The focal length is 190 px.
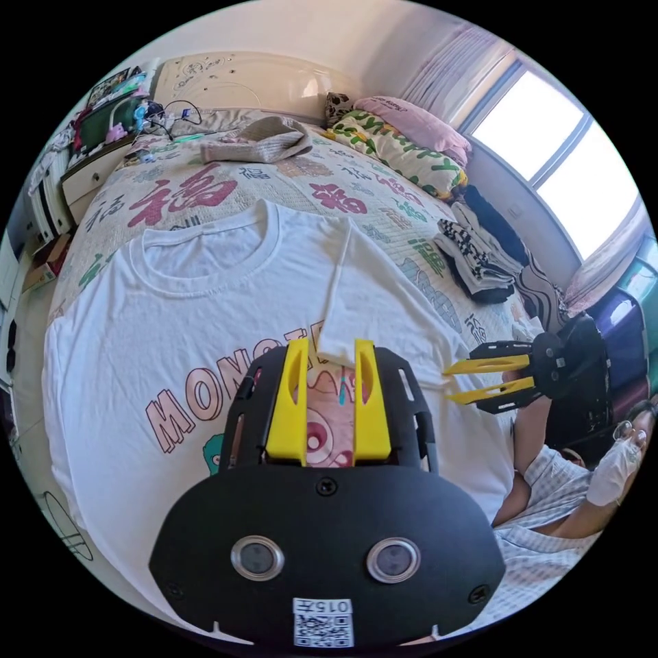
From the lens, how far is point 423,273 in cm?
32.8

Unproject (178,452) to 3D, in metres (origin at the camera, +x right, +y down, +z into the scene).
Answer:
(-0.124, 0.095, 0.107)

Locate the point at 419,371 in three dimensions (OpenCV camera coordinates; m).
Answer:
(0.107, 0.046, 0.219)

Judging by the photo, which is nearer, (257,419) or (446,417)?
(257,419)

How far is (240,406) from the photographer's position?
0.074 meters

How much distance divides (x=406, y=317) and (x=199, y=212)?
339 mm

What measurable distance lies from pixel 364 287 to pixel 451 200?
1.249 m

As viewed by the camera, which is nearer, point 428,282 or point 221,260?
point 221,260

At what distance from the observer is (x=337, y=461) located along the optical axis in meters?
0.149

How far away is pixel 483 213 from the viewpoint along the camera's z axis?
0.993ft

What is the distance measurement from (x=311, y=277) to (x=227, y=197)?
0.717ft

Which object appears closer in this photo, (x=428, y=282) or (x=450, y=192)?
(x=428, y=282)

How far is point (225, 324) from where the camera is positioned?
0.162m

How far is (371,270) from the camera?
27.0cm

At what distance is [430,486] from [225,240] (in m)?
0.277

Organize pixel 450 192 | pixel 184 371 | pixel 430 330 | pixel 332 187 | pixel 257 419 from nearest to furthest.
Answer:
pixel 257 419
pixel 184 371
pixel 430 330
pixel 332 187
pixel 450 192

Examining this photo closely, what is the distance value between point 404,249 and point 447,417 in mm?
306

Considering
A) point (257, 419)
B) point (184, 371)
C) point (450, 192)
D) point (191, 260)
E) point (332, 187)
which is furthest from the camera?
point (450, 192)

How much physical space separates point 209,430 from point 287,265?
0.190 meters

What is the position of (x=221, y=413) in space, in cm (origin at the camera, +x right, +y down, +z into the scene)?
(-9.1, 6.4, 13.3)

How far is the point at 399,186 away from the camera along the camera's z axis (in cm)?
60.0

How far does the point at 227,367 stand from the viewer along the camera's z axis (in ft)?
0.488

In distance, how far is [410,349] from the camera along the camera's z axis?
0.230 m
